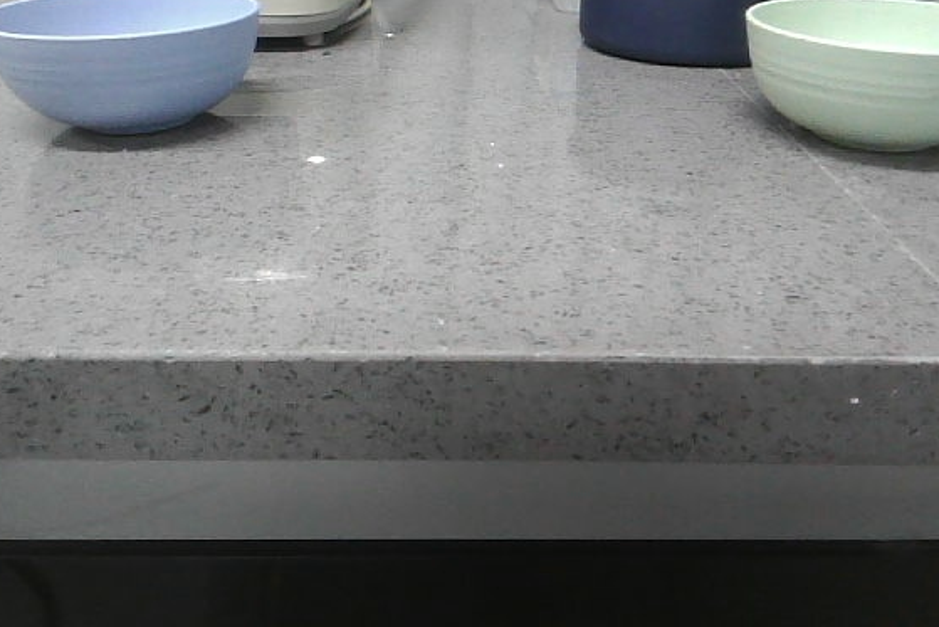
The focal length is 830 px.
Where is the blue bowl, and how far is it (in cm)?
(113, 61), 37.1 cm
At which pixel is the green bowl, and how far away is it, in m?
(867, 73), 0.355 m
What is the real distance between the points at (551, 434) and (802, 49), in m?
0.221
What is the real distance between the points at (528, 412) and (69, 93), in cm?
26.7
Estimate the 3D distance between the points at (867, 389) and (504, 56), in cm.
65.1
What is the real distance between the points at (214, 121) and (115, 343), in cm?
21.4
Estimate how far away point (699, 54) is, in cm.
53.9
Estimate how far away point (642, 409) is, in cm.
25.0
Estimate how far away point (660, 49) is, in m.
0.543
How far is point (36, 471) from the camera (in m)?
0.283
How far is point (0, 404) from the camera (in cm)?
25.0
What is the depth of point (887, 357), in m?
0.244
